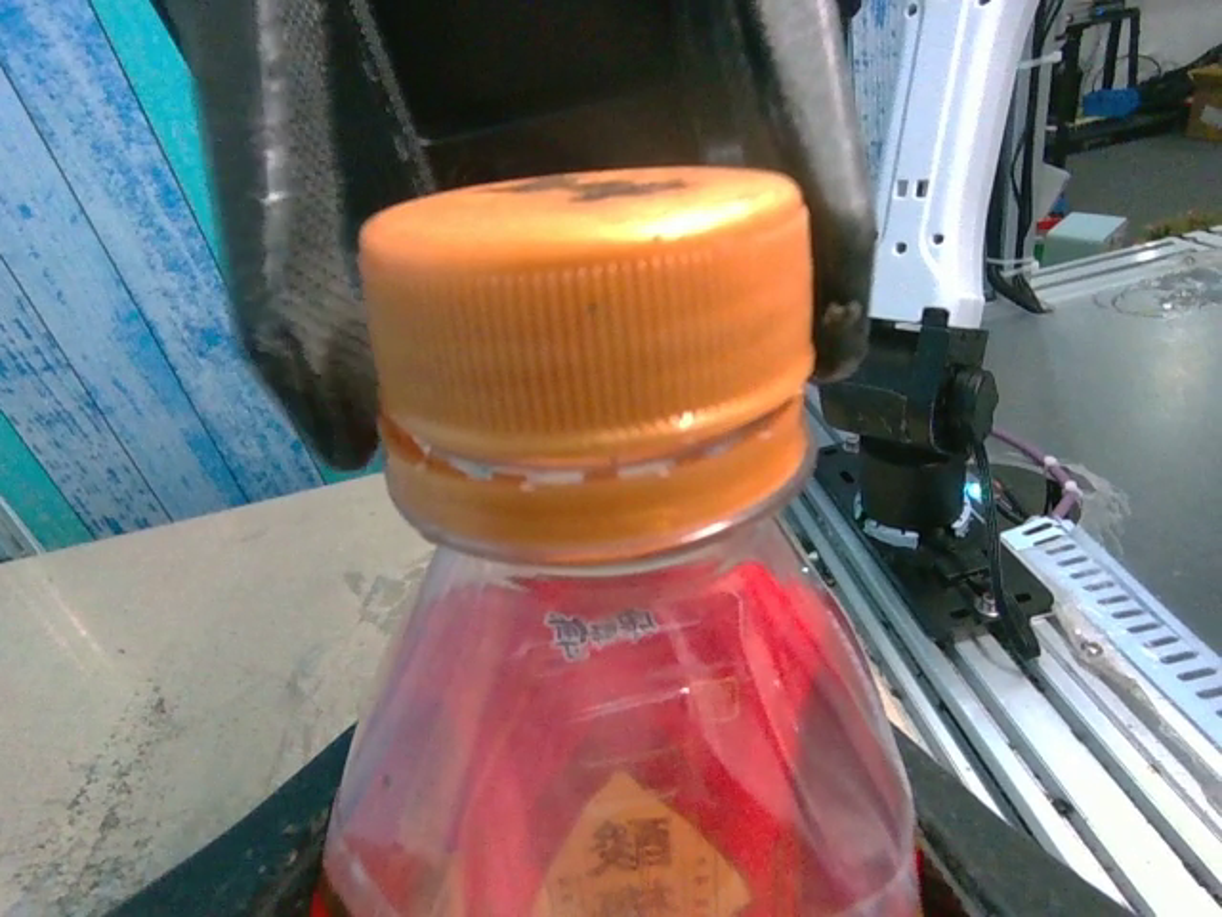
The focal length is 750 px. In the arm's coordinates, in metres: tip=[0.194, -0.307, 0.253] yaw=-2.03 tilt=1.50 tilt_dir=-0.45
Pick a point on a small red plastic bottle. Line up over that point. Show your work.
Small red plastic bottle: at (625, 721)
Spot straight below the gripper: below the image
Error right in the image ≈ 0.008 m
Error up in the image ≈ -0.030 m, ignoring height (the point only appears above the landing spot because of the viewpoint)
Image right, in the arm's axes = (cos(yaw), sin(yaw)) = (cos(-2.03), sin(-2.03)) = (-0.443, -0.896)
Image up, in the arm's axes = (-sin(yaw), cos(yaw)) = (0.896, -0.443)
Move = error right × image right + error up × image up = 0.008 × (-0.443, -0.896) + (-0.030) × (0.896, -0.443) = (-0.030, 0.006) m
Goal = tip + move = (0.194, -0.307) + (-0.030, 0.006) = (0.164, -0.301) m
Length of the move = √((-0.030)² + 0.006²) = 0.031 m
Already lined up (within 0.02 m)? 0.031 ≥ 0.02, so no
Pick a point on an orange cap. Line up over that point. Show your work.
Orange cap: at (596, 354)
Spot straight below the gripper: below the image
Error right in the image ≈ 0.013 m
Error up in the image ≈ -0.028 m, ignoring height (the point only appears above the landing spot because of the viewpoint)
Image right, in the arm's axes = (cos(yaw), sin(yaw)) = (cos(-2.03), sin(-2.03)) = (-0.443, -0.896)
Image up, in the arm's axes = (-sin(yaw), cos(yaw)) = (0.896, -0.443)
Move = error right × image right + error up × image up = 0.013 × (-0.443, -0.896) + (-0.028) × (0.896, -0.443) = (-0.031, 0.001) m
Goal = tip + move = (0.194, -0.307) + (-0.031, 0.001) = (0.163, -0.306) m
Length of the move = √((-0.031)² + 0.001²) = 0.031 m
Already lined up (within 0.02 m)? 0.031 ≥ 0.02, so no
